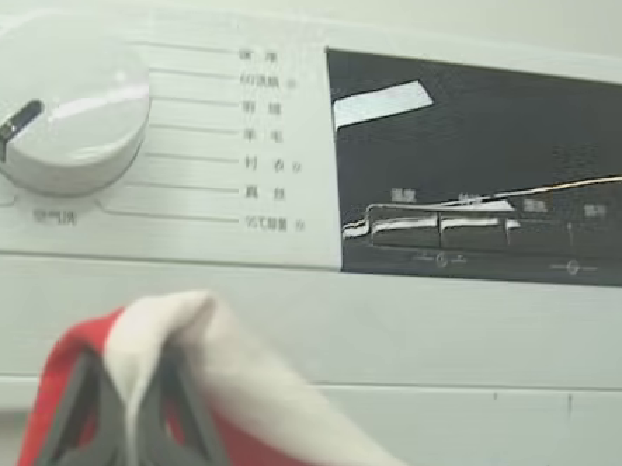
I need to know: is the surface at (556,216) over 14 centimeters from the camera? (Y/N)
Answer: Y.
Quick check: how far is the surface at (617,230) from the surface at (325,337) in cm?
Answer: 12.7
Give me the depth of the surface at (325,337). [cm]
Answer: 24.1
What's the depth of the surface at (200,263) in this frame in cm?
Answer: 23.0
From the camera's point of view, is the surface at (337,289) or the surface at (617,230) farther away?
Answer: surface at (617,230)
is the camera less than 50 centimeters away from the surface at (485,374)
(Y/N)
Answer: Y.
